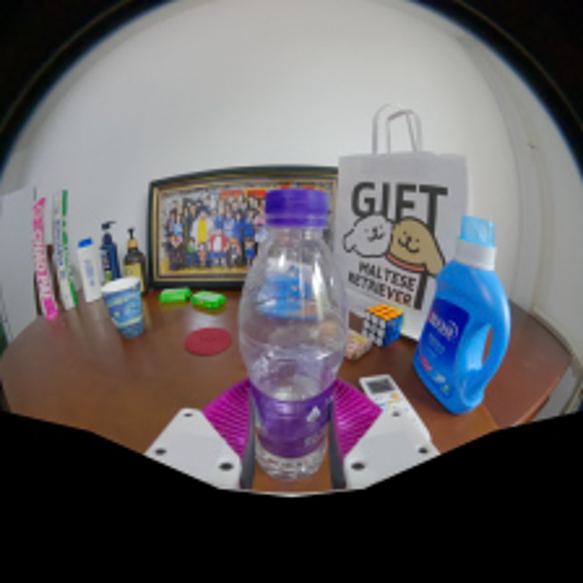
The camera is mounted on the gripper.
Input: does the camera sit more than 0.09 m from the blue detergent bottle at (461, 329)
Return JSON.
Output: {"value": true}
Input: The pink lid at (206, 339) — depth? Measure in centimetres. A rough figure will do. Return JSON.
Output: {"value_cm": 39}
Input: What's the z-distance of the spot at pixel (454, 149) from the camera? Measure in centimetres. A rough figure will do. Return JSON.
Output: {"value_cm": 61}
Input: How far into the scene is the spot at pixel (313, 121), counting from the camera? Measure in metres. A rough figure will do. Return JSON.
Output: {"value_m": 0.58}
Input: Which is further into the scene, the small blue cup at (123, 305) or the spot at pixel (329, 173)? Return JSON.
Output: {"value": "spot at pixel (329, 173)"}
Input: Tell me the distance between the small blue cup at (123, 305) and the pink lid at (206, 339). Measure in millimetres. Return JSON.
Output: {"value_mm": 176}
